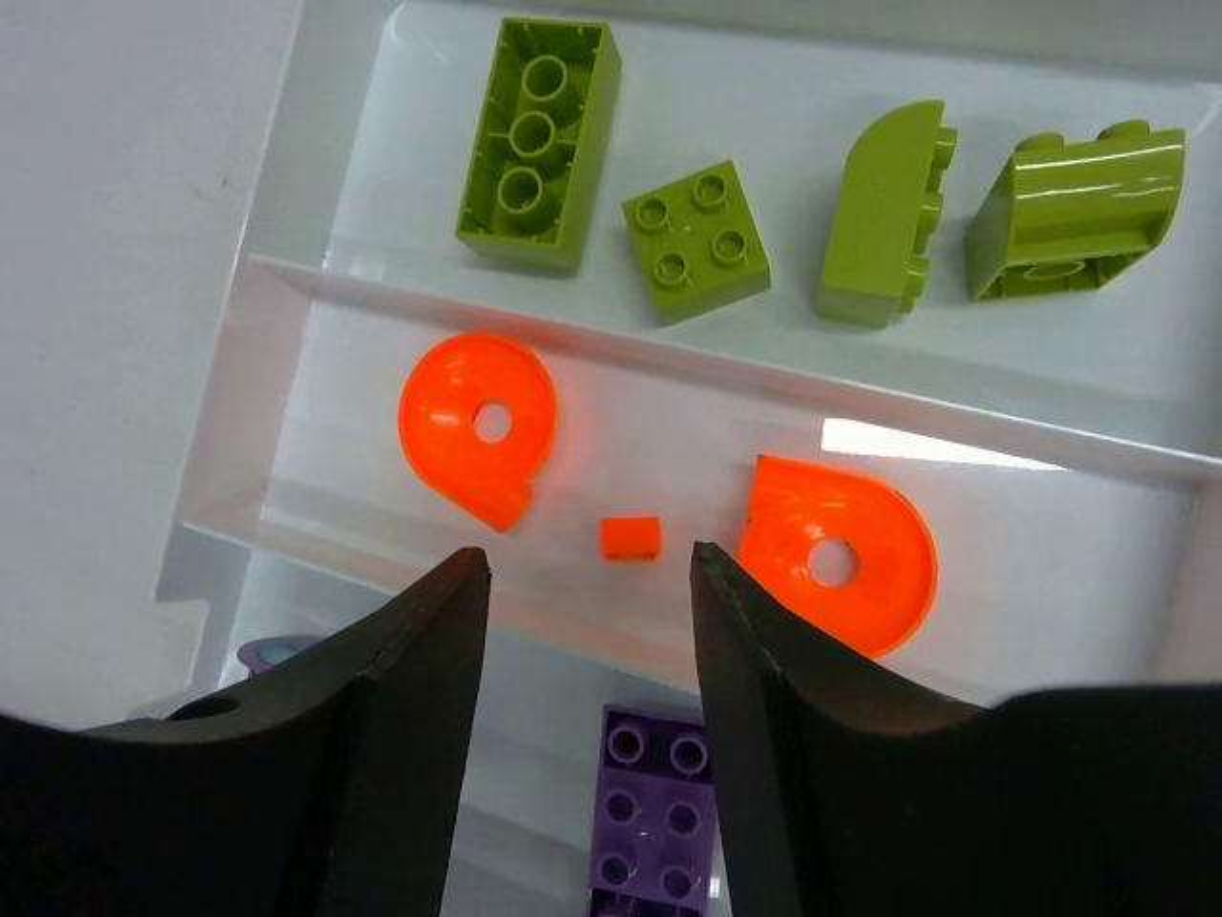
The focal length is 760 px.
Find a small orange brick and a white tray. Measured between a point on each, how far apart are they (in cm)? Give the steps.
Small orange brick: at (631, 537), depth ≈ 21.2 cm
White tray: at (1070, 449), depth ≈ 18.3 cm
Offset across the image ≈ 10.9 cm
Depth offset = 21.2 − 18.3 = 2.9 cm
Total distance = √(offset across the image² + depth offset²) = √(10.9² + 2.9²) = 11.3 cm
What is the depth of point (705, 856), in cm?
18.7
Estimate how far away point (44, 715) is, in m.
0.26
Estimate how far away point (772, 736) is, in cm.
7.3
